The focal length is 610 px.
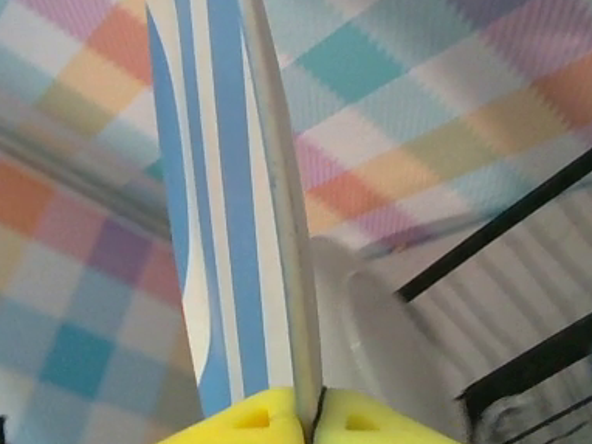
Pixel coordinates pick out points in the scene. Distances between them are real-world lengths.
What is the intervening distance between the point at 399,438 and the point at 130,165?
86.7 cm

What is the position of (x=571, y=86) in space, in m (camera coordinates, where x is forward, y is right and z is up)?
(0.609, 0.279, 0.138)

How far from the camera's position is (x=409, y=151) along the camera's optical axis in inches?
29.42

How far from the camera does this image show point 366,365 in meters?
0.34

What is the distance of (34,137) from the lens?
34.60 inches

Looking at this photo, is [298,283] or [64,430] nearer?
[298,283]

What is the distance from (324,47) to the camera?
630mm

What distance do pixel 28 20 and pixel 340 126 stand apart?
0.38 metres

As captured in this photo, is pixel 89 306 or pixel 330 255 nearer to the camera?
pixel 330 255

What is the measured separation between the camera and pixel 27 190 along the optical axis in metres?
0.88

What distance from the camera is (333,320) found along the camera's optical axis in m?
0.34

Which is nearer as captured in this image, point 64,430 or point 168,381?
point 64,430

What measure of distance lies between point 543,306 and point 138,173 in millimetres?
586

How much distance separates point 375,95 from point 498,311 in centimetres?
29.2

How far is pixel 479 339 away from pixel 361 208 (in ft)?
0.81

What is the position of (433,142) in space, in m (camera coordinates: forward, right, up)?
(0.722, 0.164, 0.095)

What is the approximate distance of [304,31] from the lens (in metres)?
0.62

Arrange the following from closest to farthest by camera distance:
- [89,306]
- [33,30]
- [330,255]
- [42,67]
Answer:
[330,255], [33,30], [42,67], [89,306]

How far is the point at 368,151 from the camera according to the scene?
763 mm

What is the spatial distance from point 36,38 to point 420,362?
1.882ft

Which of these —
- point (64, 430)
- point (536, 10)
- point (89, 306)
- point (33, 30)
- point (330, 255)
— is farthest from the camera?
point (89, 306)

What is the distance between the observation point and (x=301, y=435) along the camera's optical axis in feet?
0.25

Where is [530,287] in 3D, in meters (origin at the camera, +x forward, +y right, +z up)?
(0.703, 0.271, -0.076)
